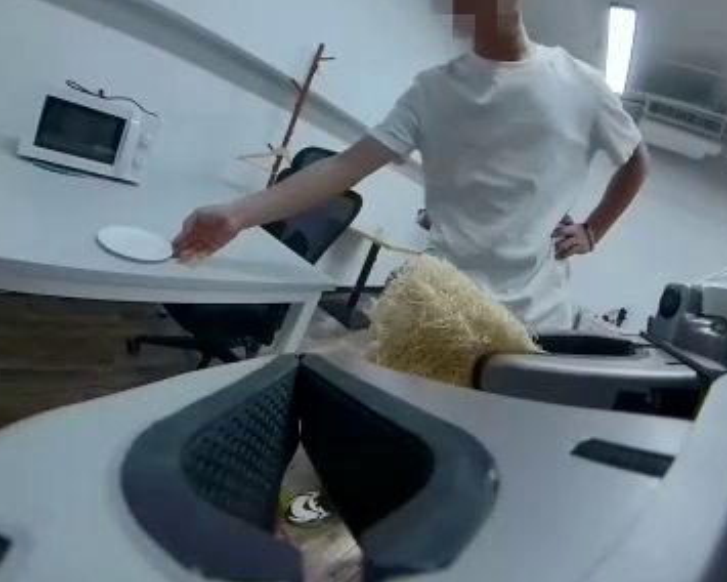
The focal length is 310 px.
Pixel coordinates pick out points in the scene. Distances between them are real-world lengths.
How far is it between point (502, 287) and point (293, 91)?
1636 millimetres

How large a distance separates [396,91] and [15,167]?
2400mm

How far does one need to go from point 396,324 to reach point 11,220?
64.8 cm

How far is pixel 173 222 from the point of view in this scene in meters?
0.700

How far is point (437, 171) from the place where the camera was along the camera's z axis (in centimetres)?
67.0

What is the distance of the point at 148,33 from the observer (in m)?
0.841

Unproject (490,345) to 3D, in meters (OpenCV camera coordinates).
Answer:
(0.058, 0.026, 0.145)

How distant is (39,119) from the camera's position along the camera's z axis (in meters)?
0.485

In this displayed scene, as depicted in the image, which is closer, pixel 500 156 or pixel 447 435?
pixel 447 435

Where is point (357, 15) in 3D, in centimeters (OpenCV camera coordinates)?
(4.6, -172.4, 148.5)

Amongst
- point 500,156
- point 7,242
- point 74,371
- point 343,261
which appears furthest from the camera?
point 343,261

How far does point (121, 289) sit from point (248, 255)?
363 mm

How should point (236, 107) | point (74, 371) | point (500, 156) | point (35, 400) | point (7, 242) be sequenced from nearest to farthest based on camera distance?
point (7, 242) → point (500, 156) → point (35, 400) → point (74, 371) → point (236, 107)

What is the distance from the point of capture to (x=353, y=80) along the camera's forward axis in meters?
1.727

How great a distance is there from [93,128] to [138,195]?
10.50 inches

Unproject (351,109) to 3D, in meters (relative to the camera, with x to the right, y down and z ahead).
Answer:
(-0.043, -1.196, 1.833)

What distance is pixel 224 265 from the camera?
640 mm

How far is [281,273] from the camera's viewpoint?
75.6 centimetres

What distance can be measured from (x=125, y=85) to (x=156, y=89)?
150 millimetres

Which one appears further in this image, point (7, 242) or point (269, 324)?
point (269, 324)

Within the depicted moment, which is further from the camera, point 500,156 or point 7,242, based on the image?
point 500,156

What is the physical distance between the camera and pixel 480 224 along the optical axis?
0.669 metres

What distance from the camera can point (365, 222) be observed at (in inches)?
105.45
